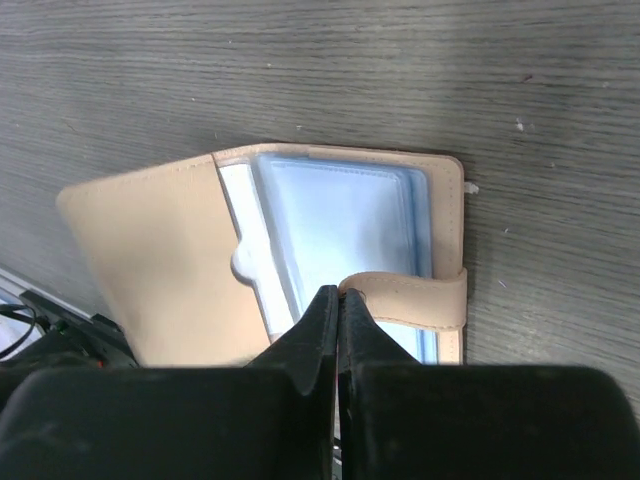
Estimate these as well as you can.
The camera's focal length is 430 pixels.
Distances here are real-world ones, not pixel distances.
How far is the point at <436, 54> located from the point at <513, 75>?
22mm
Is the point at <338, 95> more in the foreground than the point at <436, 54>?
no
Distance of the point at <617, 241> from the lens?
118mm
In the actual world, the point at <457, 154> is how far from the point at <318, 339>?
75mm
